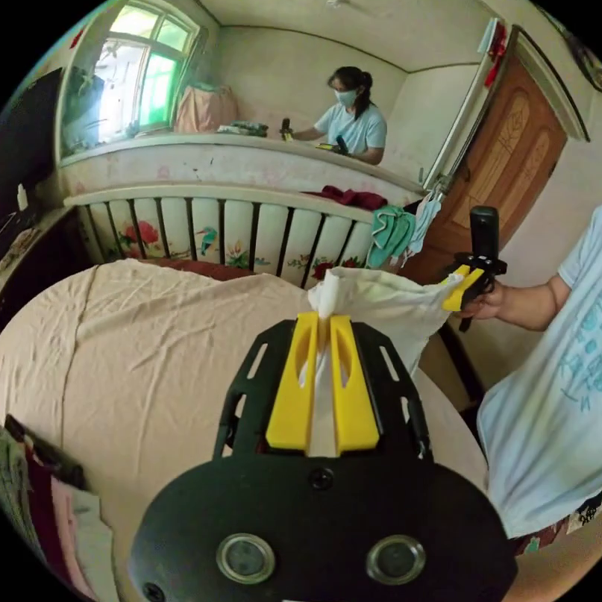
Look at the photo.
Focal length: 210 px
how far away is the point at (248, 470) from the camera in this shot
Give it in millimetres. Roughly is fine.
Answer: 45
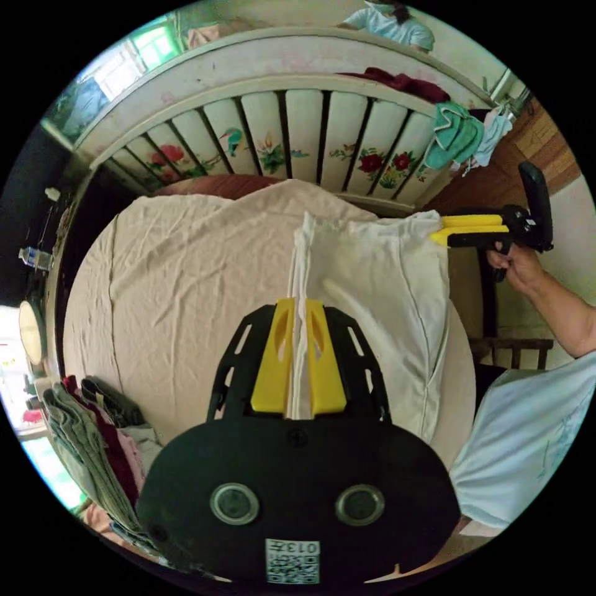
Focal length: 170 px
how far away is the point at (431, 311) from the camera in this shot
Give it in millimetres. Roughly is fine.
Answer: 198
